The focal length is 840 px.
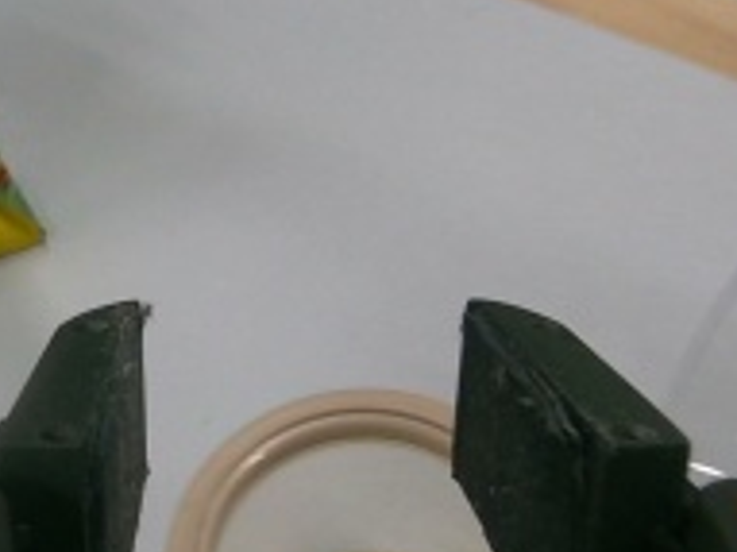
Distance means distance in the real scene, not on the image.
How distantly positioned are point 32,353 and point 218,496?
179 millimetres

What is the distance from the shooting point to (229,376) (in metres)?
0.30

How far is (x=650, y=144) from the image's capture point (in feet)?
1.23

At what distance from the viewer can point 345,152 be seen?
384 mm

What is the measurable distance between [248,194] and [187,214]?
0.03 m

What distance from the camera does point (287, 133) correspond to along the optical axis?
1.298 ft

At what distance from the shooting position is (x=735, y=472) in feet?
0.90

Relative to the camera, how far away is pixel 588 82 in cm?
40.4

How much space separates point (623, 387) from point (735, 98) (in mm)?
339

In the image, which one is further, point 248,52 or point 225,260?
point 248,52

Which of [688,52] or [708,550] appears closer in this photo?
[708,550]

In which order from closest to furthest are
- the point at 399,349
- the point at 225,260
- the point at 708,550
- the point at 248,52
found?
the point at 708,550, the point at 399,349, the point at 225,260, the point at 248,52

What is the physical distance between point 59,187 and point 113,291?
7.8 centimetres

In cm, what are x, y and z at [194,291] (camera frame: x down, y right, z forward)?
(0.6, -7.1, 33.5)

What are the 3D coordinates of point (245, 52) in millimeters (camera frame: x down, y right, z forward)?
(-117, -66, 444)

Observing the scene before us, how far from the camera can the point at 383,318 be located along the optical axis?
1.047 feet

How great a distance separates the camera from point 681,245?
0.34 meters

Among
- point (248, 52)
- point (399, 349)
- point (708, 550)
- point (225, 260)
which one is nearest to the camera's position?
point (708, 550)

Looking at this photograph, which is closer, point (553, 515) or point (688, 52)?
point (553, 515)

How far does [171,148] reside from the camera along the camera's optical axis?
0.40 meters

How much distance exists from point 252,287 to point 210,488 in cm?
16.7

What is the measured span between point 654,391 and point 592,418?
224 mm

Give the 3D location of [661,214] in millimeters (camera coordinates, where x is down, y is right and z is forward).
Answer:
(-23, 110, 346)
